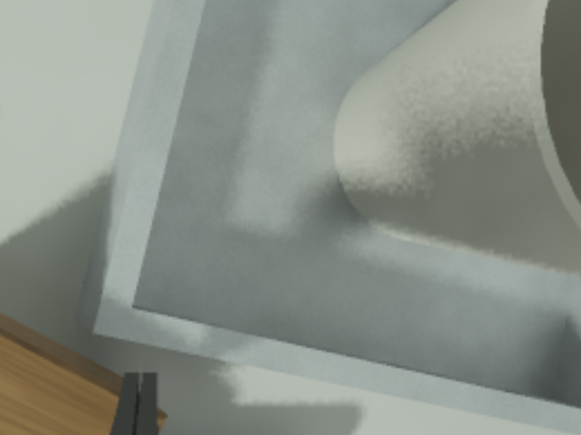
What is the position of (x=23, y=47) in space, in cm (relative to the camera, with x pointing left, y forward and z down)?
(7.0, 16.8, -4.5)

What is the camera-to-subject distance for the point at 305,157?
200mm

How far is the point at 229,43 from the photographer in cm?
19.1

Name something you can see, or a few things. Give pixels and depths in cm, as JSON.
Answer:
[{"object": "tray", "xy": [273, 177], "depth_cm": 19.5}]

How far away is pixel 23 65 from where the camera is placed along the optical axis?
168 millimetres

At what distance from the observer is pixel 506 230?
0.15 meters

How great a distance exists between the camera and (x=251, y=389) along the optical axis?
7.57 inches

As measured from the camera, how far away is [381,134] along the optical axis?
174 millimetres

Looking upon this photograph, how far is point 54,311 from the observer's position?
16.9 centimetres

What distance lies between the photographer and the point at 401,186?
0.565 ft

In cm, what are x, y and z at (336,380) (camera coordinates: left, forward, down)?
(-1.1, 16.9, 4.1)
